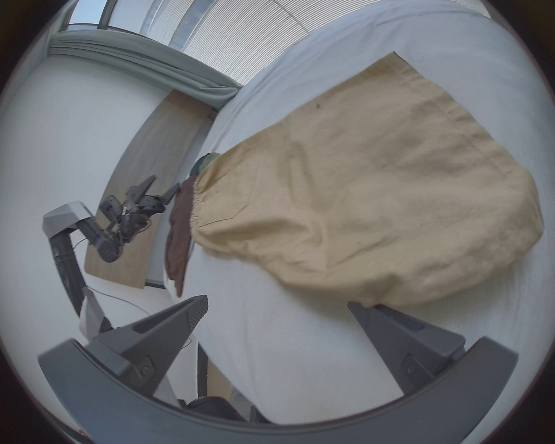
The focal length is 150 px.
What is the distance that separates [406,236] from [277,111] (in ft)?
1.080

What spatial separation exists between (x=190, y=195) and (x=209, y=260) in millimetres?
288

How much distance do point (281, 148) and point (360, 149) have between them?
0.121m

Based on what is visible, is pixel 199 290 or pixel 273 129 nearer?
pixel 273 129

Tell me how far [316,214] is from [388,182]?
7.2cm

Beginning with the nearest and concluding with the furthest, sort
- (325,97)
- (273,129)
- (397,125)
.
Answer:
(397,125)
(325,97)
(273,129)

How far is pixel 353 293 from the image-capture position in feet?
0.264

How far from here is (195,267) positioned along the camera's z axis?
35.3 centimetres

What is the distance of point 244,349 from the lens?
159 mm

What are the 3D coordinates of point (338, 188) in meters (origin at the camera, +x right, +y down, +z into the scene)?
(0.059, -0.033, 0.135)

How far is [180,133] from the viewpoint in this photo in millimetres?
901

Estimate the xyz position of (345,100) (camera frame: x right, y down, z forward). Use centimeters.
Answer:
(8.5, -15.1, 14.4)

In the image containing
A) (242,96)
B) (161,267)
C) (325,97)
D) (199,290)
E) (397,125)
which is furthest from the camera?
(161,267)

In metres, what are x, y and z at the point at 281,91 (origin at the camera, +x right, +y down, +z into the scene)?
(0.012, -0.343, 0.314)

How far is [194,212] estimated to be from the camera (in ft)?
1.078

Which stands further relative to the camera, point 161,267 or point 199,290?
point 161,267

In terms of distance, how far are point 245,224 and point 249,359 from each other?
0.176m

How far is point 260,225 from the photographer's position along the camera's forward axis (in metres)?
0.171

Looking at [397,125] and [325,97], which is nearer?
[397,125]

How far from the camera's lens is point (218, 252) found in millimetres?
278

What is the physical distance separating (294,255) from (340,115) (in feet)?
0.557

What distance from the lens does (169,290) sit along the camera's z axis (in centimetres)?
55.6

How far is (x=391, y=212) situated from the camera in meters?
0.096
